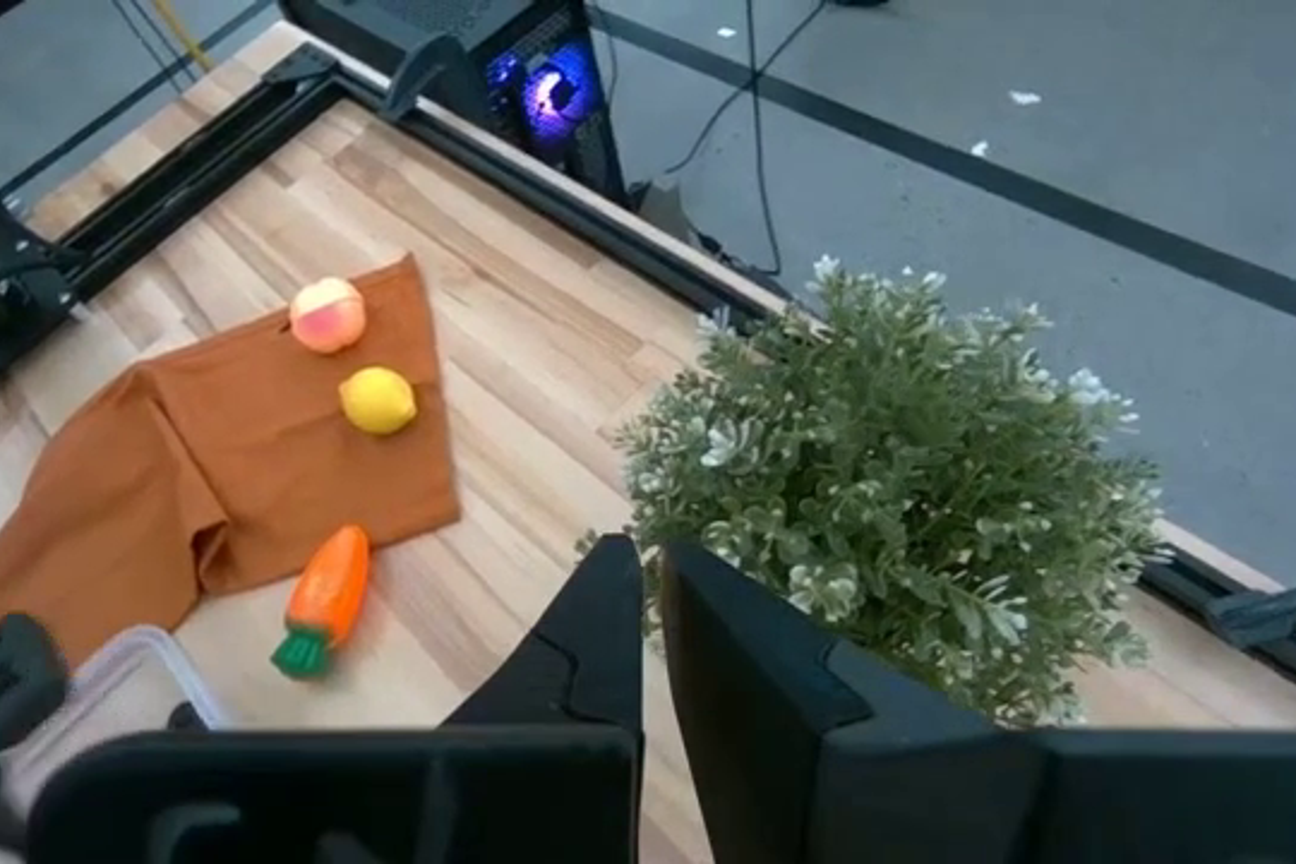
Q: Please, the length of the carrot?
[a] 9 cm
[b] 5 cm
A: a
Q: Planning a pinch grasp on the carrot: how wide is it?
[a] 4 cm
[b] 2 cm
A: a
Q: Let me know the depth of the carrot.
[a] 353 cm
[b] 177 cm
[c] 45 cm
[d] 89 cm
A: c
